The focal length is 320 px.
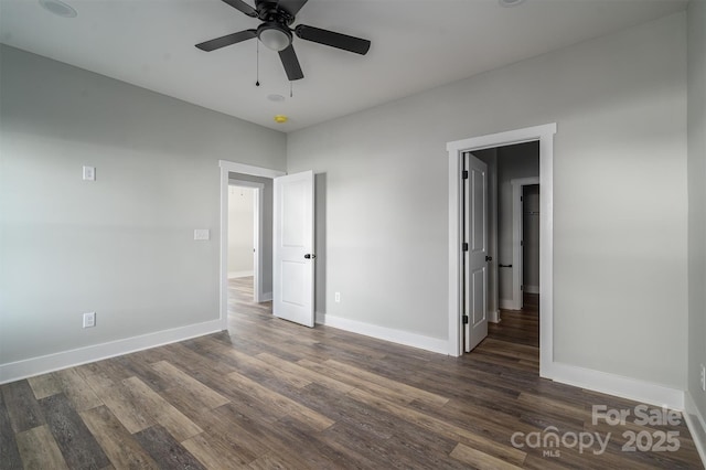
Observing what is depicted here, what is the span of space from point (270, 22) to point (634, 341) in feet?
11.0

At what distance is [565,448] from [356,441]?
3.99ft

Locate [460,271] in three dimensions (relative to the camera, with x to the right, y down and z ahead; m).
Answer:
(1.11, 0.38, 3.24)

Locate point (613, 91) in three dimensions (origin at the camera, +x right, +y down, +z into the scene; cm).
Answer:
(203, -112, 246)

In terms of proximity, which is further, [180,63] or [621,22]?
[180,63]

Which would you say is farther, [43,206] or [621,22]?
[43,206]

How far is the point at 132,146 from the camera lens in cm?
337

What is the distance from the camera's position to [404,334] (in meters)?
3.60

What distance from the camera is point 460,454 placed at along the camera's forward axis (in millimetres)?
1790

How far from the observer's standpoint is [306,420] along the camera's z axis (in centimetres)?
212

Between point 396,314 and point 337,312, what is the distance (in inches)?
37.6

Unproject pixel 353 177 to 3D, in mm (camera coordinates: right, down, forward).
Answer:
(7, -759, 4133)

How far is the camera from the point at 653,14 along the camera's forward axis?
2248mm

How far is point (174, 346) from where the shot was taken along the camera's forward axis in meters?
3.50

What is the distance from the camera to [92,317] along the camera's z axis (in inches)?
122

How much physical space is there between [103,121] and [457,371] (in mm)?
4218

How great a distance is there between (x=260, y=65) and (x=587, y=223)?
124 inches

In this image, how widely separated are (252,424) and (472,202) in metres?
2.85

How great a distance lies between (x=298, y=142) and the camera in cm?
480

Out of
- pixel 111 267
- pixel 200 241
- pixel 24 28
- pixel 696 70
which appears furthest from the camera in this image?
pixel 200 241

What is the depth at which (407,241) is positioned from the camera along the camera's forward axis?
3.60m

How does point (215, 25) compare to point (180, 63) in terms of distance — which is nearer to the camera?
point (215, 25)

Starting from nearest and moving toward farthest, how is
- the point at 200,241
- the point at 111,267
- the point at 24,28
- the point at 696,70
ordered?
1. the point at 696,70
2. the point at 24,28
3. the point at 111,267
4. the point at 200,241
